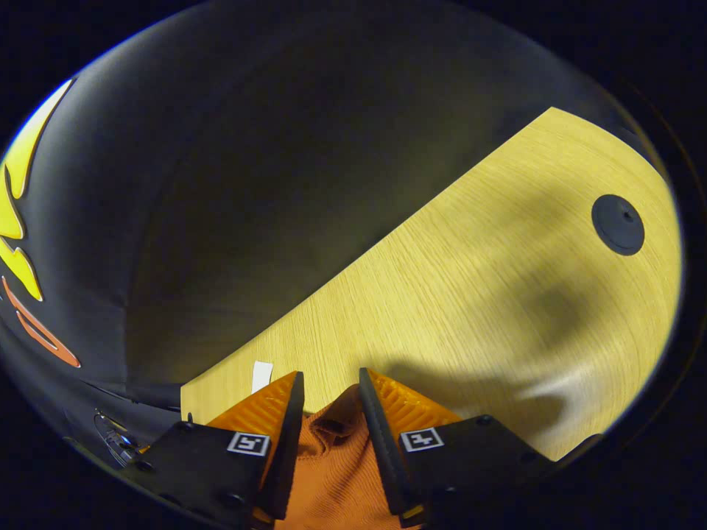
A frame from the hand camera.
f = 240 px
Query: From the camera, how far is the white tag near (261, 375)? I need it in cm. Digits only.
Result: 32
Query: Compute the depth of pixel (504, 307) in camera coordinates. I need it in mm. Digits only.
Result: 167
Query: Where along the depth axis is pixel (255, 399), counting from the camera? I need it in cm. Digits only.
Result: 10
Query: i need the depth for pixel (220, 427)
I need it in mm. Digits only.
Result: 68
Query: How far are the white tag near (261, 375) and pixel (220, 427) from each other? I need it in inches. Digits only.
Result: 12
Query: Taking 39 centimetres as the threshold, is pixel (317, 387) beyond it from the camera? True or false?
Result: False
